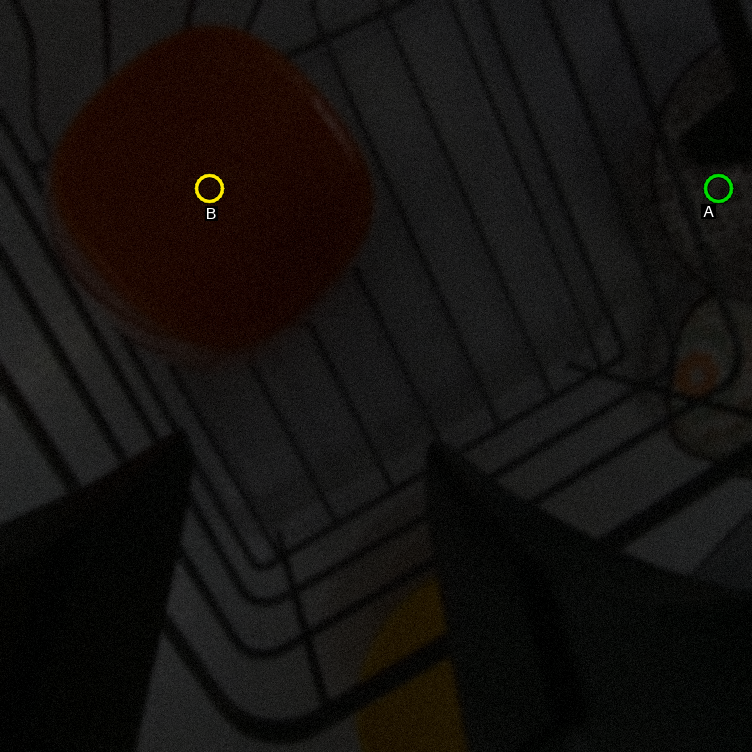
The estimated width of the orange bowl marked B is 3.6 inches.
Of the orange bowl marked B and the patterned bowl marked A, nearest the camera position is the orange bowl.
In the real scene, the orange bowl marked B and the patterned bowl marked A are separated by 9.7 inches, point to point.
